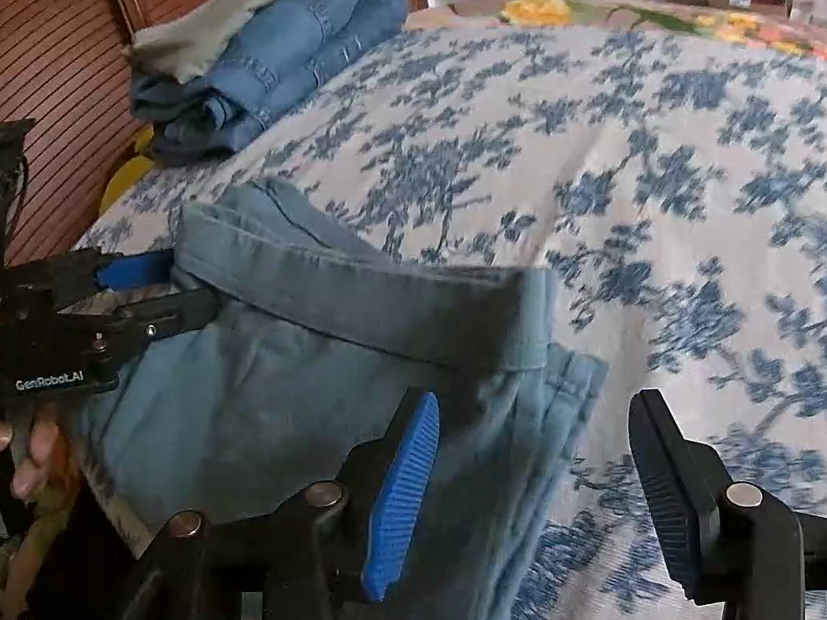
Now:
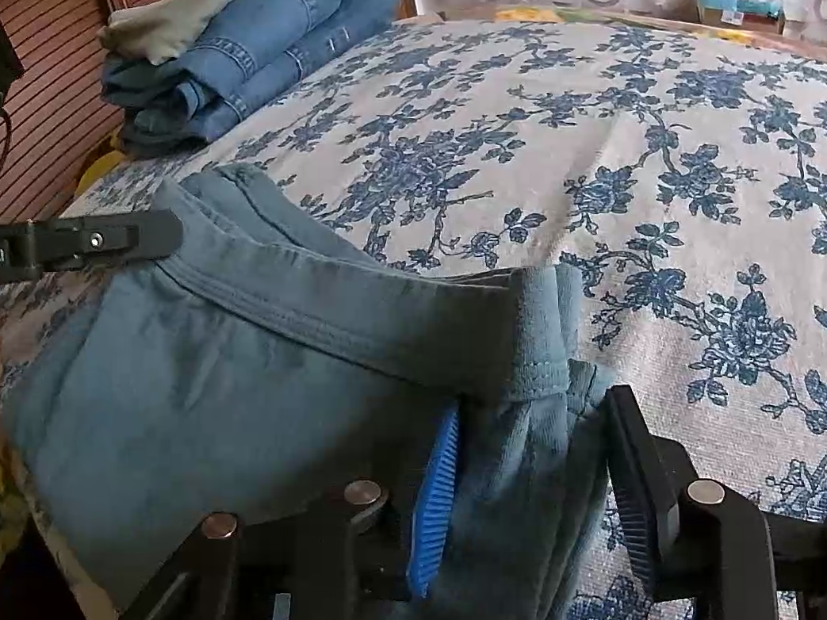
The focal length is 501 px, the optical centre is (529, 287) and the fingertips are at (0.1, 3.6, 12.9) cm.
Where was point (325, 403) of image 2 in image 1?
[350, 381]
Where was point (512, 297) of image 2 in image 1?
[504, 292]
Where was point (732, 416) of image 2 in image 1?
[682, 383]
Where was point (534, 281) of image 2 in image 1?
[524, 277]
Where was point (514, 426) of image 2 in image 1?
[501, 391]
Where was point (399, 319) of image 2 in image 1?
[408, 313]
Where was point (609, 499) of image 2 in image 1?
[577, 451]
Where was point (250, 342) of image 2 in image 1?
[287, 335]
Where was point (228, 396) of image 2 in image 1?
[268, 378]
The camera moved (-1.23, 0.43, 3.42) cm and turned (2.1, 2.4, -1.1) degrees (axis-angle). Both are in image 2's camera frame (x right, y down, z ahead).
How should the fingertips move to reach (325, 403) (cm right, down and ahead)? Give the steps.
Same point in image 1: (350, 381)
Lens distortion: too large to triangulate
Depth ≈ 13.5 cm
Right of the camera ≈ -6.0 cm
Down from the camera ≈ 3.4 cm
From the fingertips = (right, down, depth) - fingertips = (-6.0, 3.4, 13.5) - (0.1, 3.6, 12.9) = (-6.1, -0.2, 0.6) cm
Between the fingers? no
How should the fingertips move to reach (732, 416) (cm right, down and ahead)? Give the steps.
Same point in image 1: (682, 383)
Lens distortion: too large to triangulate
Depth ≈ 12.8 cm
Right of the camera ≈ 5.6 cm
Down from the camera ≈ 3.6 cm
From the fingertips = (right, down, depth) - fingertips = (5.6, 3.6, 12.8) - (0.1, 3.6, 12.9) = (5.5, 0.0, -0.1) cm
Between the fingers? no
